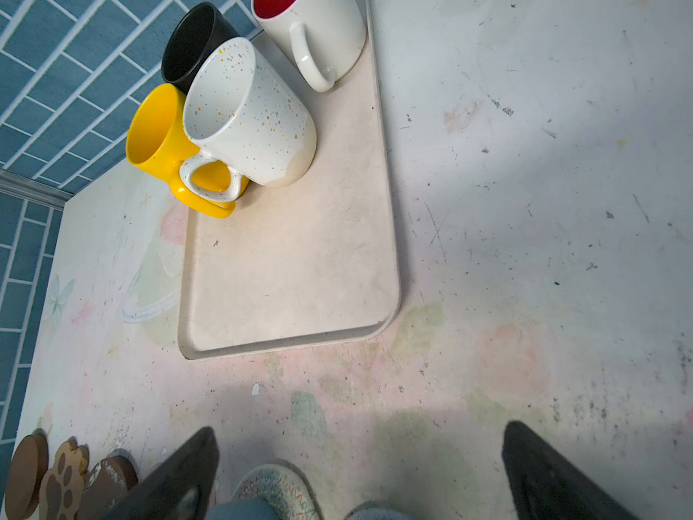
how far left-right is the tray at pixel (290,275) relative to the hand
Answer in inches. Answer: left: 2.4 inches
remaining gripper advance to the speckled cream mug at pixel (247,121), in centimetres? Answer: about 19.3 centimetres
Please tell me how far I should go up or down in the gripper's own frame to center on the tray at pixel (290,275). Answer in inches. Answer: down: 1.7 inches
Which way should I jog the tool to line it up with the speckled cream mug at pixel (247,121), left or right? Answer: left
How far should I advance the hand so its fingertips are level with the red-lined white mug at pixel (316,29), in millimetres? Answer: about 260 millimetres
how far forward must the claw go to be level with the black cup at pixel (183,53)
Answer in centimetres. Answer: about 30.5 centimetres
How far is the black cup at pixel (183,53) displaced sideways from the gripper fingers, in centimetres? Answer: left: 17.5 centimetres
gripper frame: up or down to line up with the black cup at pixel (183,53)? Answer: up
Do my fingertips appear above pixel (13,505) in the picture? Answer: yes
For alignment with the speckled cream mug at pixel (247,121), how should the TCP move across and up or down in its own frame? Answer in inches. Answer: left: 3.3 inches and up: 3.3 inches
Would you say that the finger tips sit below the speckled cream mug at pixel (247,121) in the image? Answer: yes
